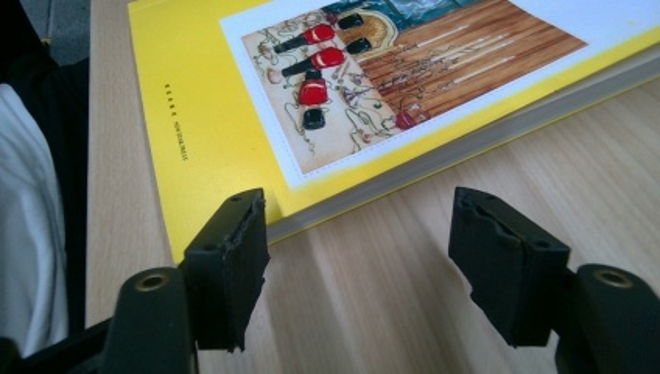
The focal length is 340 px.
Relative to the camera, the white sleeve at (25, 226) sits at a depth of 0.183 m.
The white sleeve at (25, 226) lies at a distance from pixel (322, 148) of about 0.181 m.
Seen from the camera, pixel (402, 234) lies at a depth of 0.114 m.
